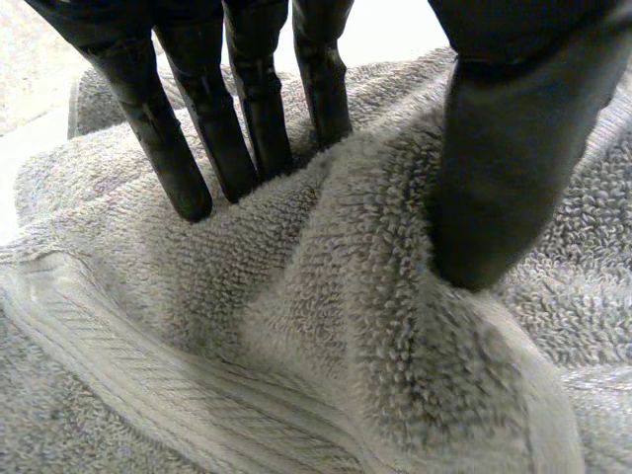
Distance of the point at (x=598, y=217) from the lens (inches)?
~4.4 inches
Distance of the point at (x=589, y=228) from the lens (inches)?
~4.4 inches
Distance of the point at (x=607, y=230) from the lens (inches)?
~4.3 inches
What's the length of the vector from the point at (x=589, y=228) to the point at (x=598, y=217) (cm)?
~0.4 centimeters
